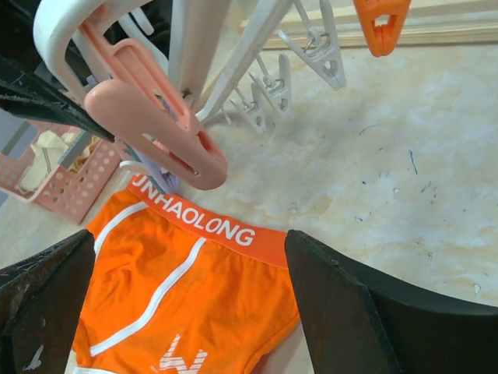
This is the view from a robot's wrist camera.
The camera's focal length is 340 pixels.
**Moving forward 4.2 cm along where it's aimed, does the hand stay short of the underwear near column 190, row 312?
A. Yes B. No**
B.

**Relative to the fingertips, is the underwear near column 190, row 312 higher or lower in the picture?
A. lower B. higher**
A.

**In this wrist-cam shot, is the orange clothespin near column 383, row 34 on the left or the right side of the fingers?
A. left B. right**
B.

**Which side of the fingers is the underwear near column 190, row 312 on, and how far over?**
0.5 cm left

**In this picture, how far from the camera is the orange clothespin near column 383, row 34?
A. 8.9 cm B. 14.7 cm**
B.

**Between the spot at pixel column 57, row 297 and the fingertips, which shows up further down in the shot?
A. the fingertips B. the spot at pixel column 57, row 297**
B.

